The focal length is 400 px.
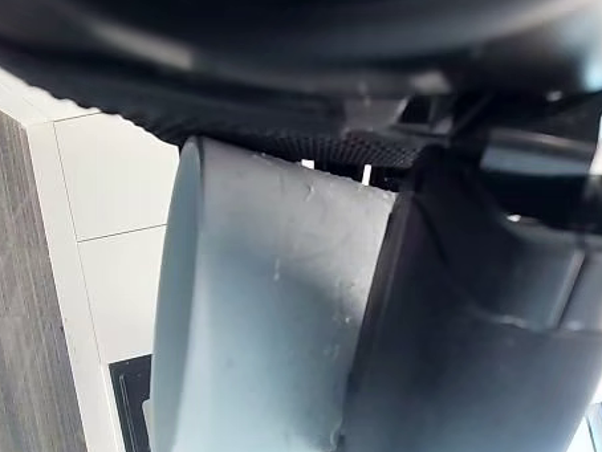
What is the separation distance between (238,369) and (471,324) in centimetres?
4.8

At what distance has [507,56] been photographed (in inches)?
1.87

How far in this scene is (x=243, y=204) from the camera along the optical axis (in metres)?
0.083

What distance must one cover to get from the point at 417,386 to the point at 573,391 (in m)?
0.023

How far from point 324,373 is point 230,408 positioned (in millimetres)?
20

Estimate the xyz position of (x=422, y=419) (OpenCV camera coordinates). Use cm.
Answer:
(2.0, 3.1, 6.1)

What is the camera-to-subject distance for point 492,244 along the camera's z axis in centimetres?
5.0

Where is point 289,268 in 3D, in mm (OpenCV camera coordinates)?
(-2, 9, 84)

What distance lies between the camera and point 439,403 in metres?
0.059

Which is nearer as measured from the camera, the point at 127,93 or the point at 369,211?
the point at 127,93

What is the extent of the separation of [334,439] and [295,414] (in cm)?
1.1

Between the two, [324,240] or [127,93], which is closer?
[127,93]

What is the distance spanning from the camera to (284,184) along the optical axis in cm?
8.8

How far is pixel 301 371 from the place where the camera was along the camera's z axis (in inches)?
3.27

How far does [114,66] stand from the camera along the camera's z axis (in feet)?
0.174

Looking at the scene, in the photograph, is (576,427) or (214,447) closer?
(576,427)

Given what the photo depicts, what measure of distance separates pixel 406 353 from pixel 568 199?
0.112 feet

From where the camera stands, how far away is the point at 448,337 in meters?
0.055

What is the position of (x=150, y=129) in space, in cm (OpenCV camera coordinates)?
(-2.9, -1.9, 8.4)

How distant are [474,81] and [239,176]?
4.9 cm

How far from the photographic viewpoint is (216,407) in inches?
3.13
